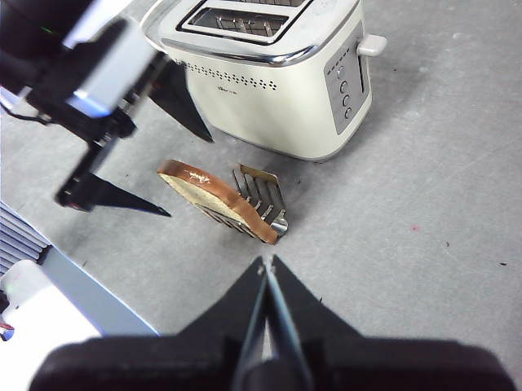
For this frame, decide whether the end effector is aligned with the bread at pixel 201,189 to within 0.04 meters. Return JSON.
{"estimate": false}
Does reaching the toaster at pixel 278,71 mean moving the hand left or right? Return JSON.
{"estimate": "right"}
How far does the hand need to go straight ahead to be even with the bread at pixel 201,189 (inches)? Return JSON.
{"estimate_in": 9.1}
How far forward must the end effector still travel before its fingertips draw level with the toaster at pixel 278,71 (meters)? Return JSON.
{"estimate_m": 0.291}
